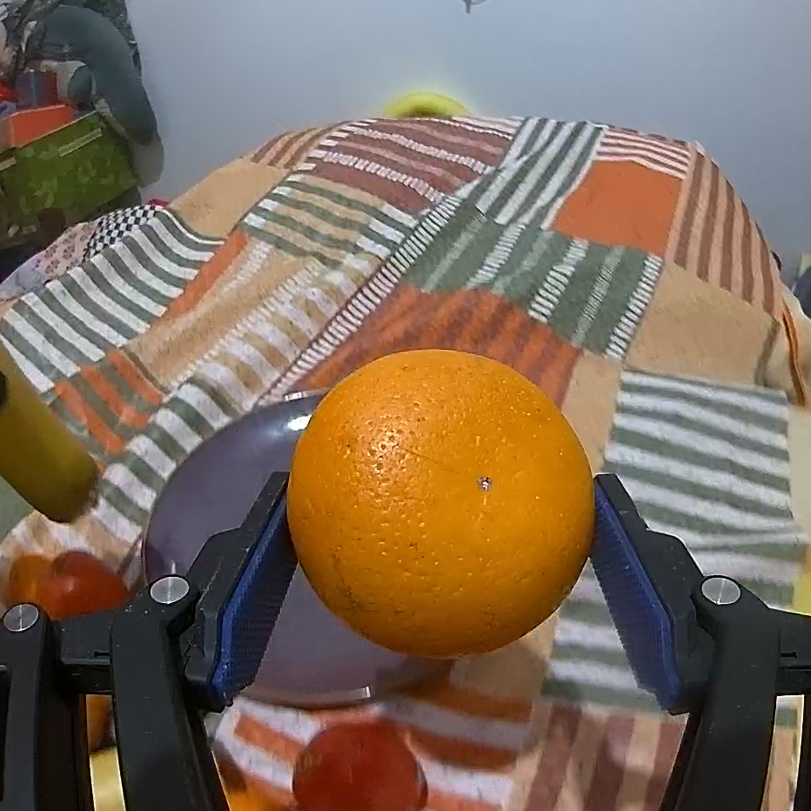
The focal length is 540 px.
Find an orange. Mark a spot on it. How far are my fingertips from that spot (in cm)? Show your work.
Where the fingertips would meet: at (445, 501), depth ≈ 12.9 cm
Orange: at (439, 492), depth ≈ 8.7 cm
Ahead = object depth - fingertip depth = 8.7 - 12.9 = -4.2 cm
Right of the fingertips ≈ -0.1 cm
Down from the fingertips ≈ -1.3 cm
Straight-line distance = √(ahead² + right² + down²) = √((-4.2)² + (-0.1)² + (-1.3)²) = 4.4 cm
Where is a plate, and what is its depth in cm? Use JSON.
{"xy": [318, 661], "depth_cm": 19.9}
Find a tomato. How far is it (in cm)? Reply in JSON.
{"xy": [357, 780], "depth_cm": 13.7}
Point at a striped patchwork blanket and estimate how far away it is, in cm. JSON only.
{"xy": [603, 261], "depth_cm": 44.1}
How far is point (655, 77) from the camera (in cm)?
109.8
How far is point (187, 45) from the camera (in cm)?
123.8
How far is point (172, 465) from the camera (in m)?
0.295
